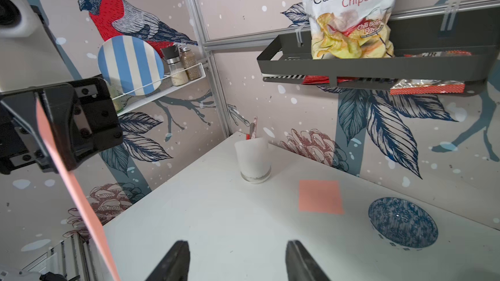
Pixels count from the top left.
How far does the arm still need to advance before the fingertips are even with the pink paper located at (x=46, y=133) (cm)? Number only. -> 6
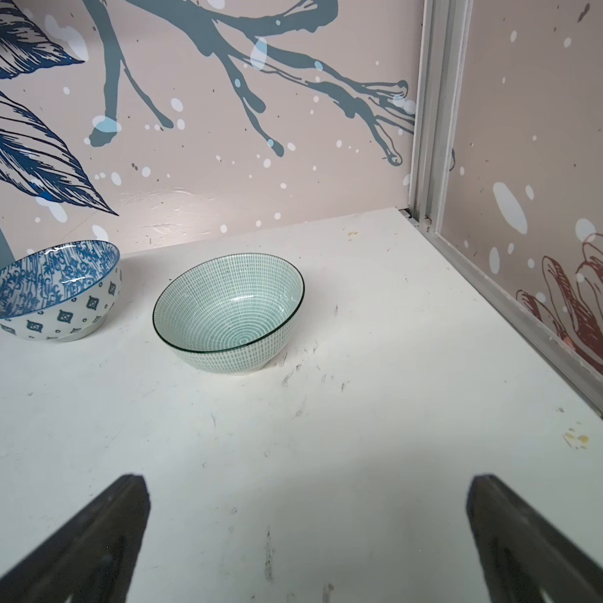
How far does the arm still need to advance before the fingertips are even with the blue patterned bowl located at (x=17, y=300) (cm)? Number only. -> 23
